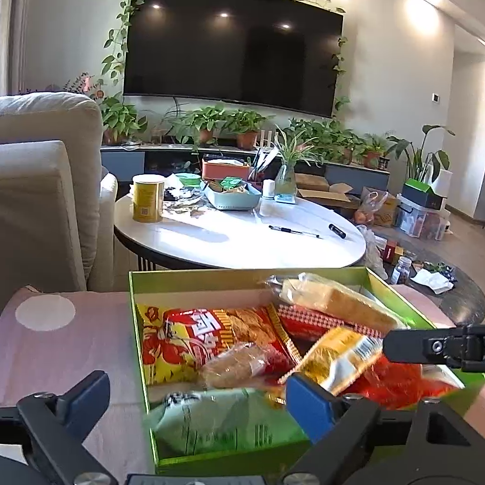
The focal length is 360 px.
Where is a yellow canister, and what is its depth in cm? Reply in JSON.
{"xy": [146, 186], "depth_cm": 89.5}
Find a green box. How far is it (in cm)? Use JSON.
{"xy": [167, 287], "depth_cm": 34.5}
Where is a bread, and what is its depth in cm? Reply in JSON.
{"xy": [321, 294], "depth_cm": 29.6}
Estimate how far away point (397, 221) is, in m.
2.53
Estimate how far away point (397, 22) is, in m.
2.04
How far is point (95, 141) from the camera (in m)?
0.52
